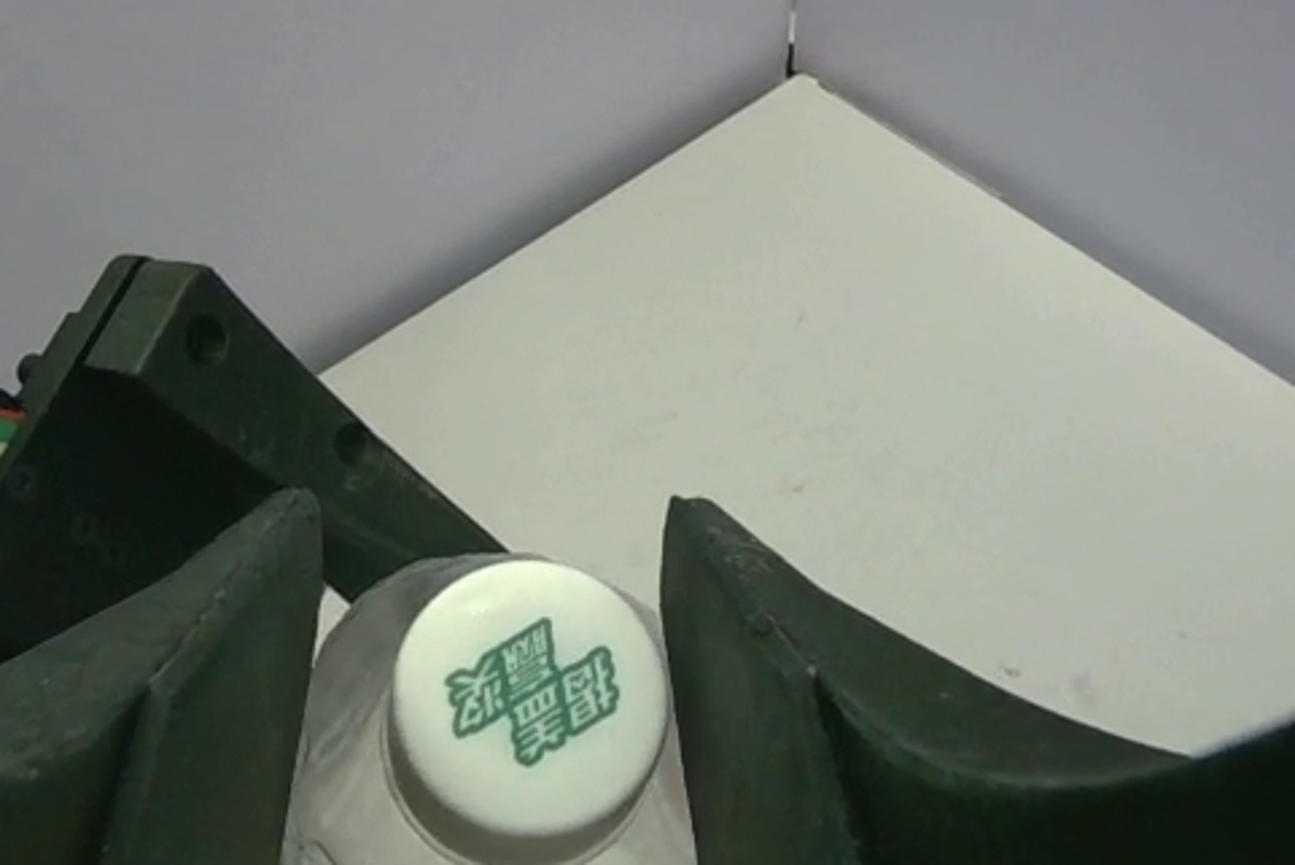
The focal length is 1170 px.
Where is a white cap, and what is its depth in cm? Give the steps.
Pixel: (531, 688)
Endpoints: (529, 561), (529, 839)
Size in the image = 839 - 561 = 278 px
Real size ≈ 2.8 cm
Distance from the camera = focal length × real size / size in the image = 1170 × 2.8 / 278 = 11.8 cm
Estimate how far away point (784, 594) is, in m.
0.105
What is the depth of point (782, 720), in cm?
8.3
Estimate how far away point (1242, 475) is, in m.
0.693
